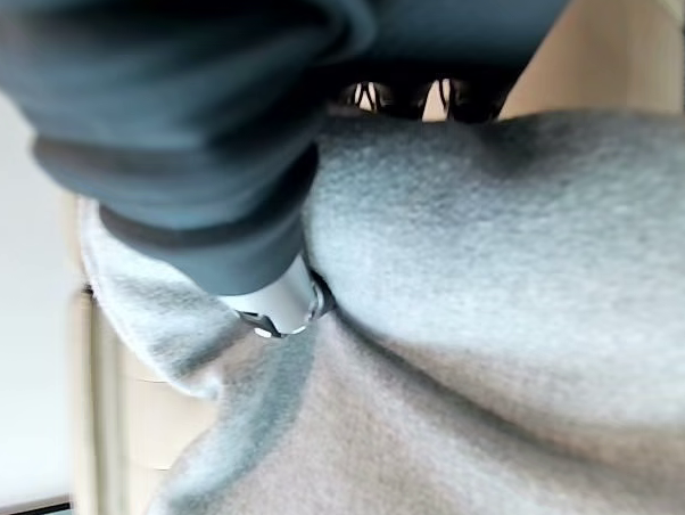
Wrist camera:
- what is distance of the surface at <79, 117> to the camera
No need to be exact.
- 5 centimetres.
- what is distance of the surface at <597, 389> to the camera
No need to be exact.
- 9 centimetres.
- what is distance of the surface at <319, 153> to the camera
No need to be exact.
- 8 centimetres.
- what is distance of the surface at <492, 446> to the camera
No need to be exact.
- 9 centimetres.
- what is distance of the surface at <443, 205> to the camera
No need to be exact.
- 9 centimetres.
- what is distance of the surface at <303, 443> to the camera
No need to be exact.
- 10 centimetres.
